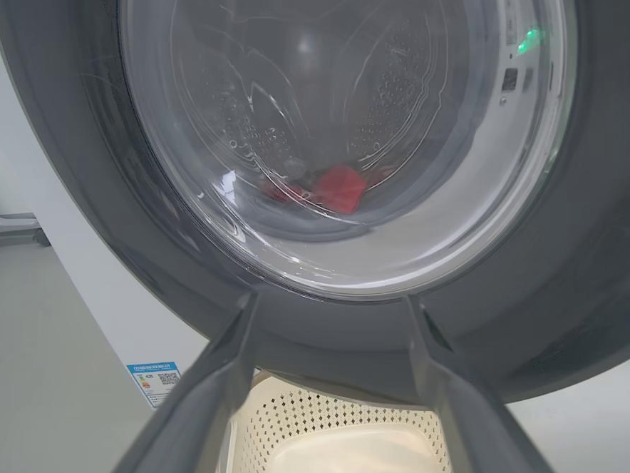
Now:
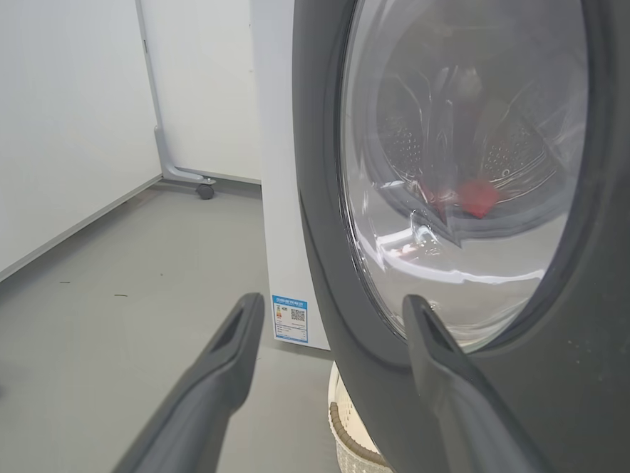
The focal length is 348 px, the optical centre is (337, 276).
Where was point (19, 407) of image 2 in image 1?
out of view
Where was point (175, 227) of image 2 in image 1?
[13, 292]
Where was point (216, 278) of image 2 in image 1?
[72, 347]
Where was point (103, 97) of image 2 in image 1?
out of view
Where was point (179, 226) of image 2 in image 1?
[19, 289]
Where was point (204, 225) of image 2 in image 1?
[52, 279]
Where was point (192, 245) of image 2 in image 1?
[37, 311]
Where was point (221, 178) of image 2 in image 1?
hidden
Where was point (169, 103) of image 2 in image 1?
out of view
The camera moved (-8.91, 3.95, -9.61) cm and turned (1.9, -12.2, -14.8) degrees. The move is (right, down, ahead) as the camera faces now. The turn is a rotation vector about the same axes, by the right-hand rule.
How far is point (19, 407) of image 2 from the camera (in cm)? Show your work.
Match in image 1: out of view, so can't triangulate
Estimated depth ≈ 55.2 cm
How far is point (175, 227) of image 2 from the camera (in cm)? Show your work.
Match in image 1: (13, 292)
Lens distortion: too large to triangulate
Estimated depth ≈ 107.8 cm
